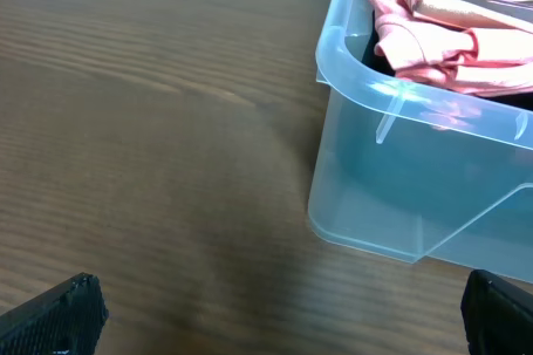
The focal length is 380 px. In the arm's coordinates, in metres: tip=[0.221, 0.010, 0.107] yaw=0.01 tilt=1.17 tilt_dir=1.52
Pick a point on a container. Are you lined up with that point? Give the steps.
Container: at (467, 181)
Spot straight below the gripper: below the image
Offset right in the image ≈ 0.092 m
Offset up in the image ≈ 0.067 m
Image right, in the arm's axes = (cos(yaw), sin(yaw)) = (cos(0.01), sin(0.01)) = (1.000, 0.010)
Image up, in the arm's axes = (-sin(yaw), cos(yaw)) = (-0.010, 1.000)
Move = offset right · image right + offset up · image up = 0.092 · (1.000, 0.010) + 0.067 · (-0.010, 1.000) = (0.091, 0.068) m
New position = tip + move = (0.221, 0.010) + (0.091, 0.068) = (0.312, 0.078) m
Distance to move = √(0.091² + 0.068²) = 0.114 m
Lined up (within 0.02 m)? 0.114 ≥ 0.02, so no
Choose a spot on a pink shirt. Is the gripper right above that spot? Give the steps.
Pink shirt: at (499, 39)
Spot straight below the gripper: below the image
Offset right in the image ≈ 0.092 m
Offset up in the image ≈ 0.104 m
Image right, in the arm's axes = (cos(yaw), sin(yaw)) = (cos(0.01), sin(0.01)) = (1.000, 0.010)
Image up, in the arm's axes = (-sin(yaw), cos(yaw)) = (-0.010, 1.000)
Move = offset right · image right + offset up · image up = 0.092 · (1.000, 0.010) + 0.104 · (-0.010, 1.000) = (0.091, 0.105) m
New position = tip + move = (0.221, 0.010) + (0.091, 0.105) = (0.312, 0.115) m
Distance to move = √(0.091² + 0.105²) = 0.139 m
Lined up (within 0.02 m)? 0.139 ≥ 0.02, so no
